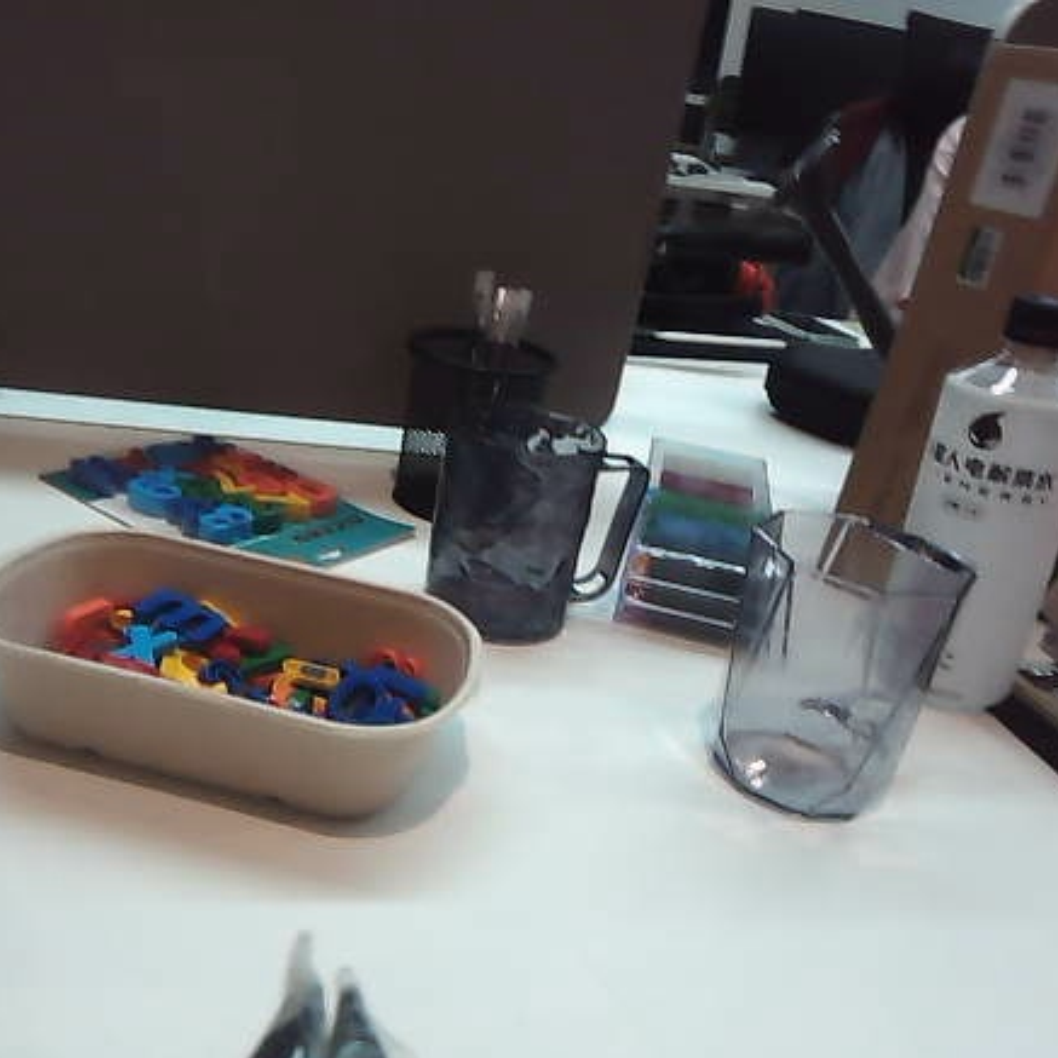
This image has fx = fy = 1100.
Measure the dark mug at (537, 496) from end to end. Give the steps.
Real size: about 11.7 cm
Edges: (497, 639), (561, 414)
Size in pixels = sqrt((561 - 497)^2 + (639 - 414)^2) = 234 px
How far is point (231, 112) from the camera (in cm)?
63.8
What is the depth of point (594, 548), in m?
0.606
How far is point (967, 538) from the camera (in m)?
0.502
